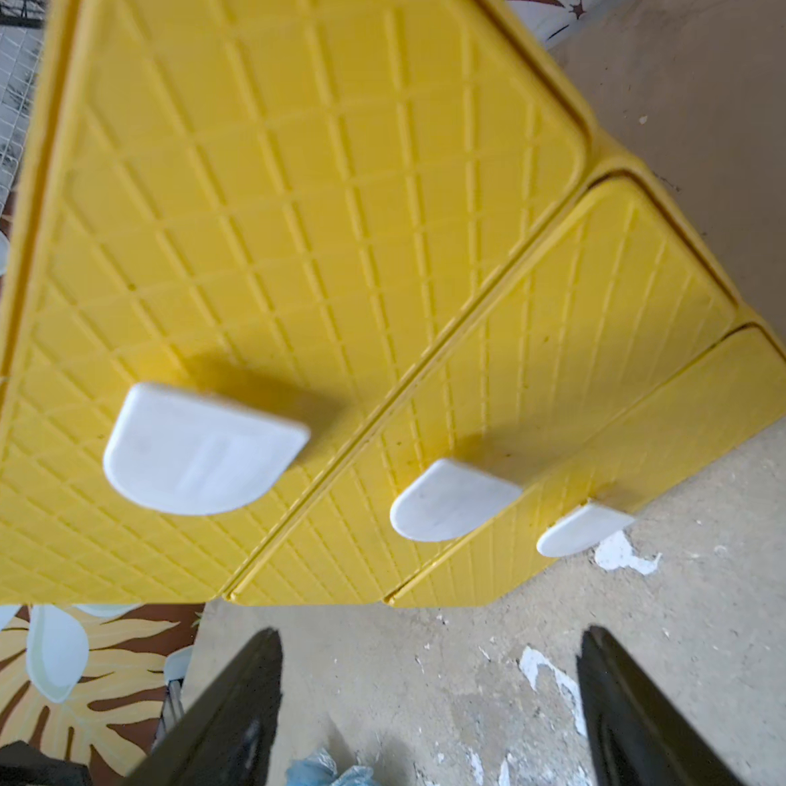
- Euclidean distance to the drawer at pixel 611,307 from fingertips: 3.3 inches
